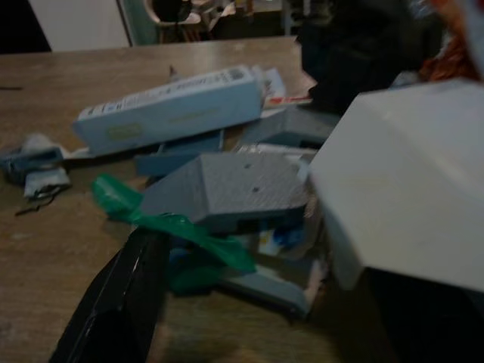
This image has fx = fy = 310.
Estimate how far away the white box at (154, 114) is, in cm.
20.7
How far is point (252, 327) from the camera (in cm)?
11.9
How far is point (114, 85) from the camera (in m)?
0.386
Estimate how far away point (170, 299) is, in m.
0.132
